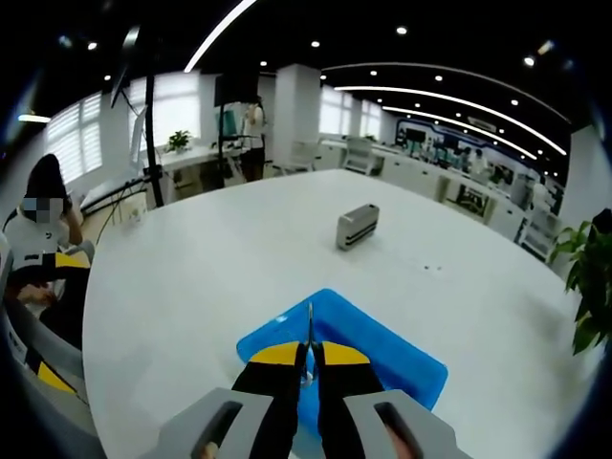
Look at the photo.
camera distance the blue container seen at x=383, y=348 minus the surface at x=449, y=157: -141.6 in
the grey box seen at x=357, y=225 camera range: 14.4 in
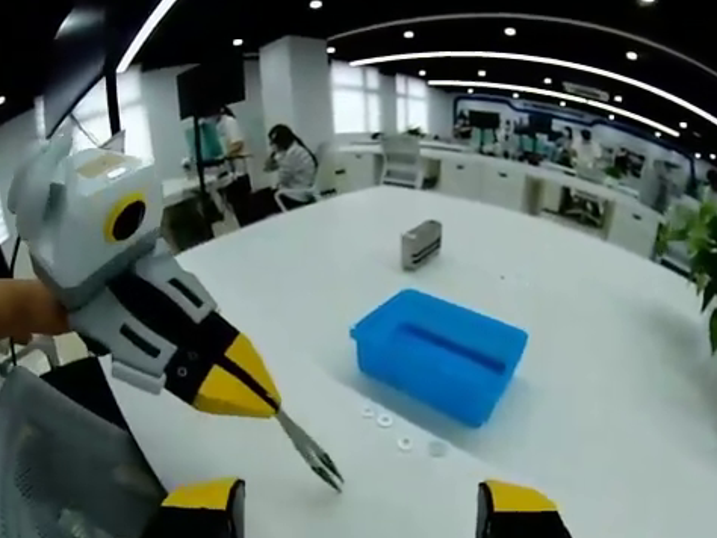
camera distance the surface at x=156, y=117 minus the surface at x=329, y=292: 114.5 in
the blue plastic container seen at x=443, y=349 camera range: 14.7 in
